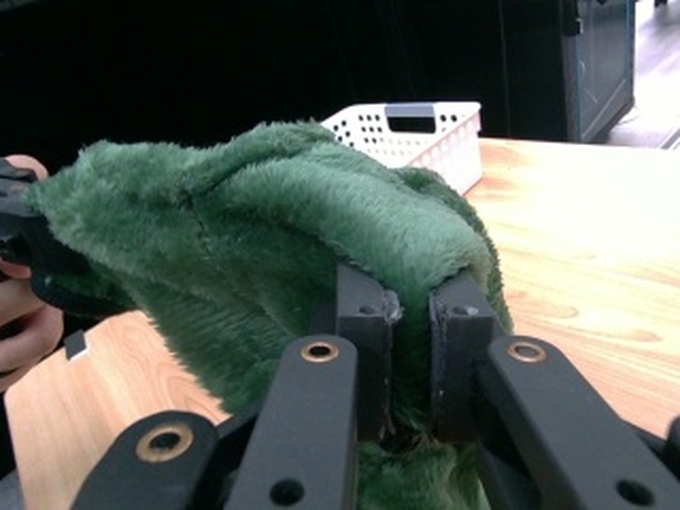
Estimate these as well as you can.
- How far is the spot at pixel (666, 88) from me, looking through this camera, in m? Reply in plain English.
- 1.98m.
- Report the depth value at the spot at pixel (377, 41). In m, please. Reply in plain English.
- It's 1.42m away.
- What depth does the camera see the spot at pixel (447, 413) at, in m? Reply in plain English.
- 0.08m, roughly.
